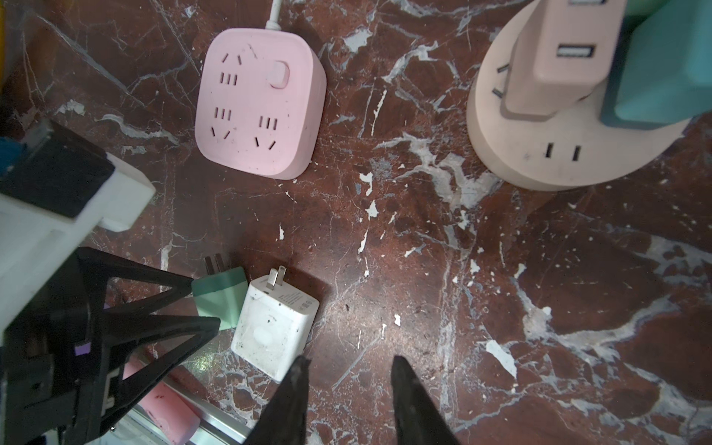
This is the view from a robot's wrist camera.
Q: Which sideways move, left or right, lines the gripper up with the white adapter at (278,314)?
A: left
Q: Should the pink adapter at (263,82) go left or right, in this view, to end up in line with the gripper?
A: right
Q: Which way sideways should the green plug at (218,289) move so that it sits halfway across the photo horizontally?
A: right
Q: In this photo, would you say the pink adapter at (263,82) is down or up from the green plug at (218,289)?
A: up
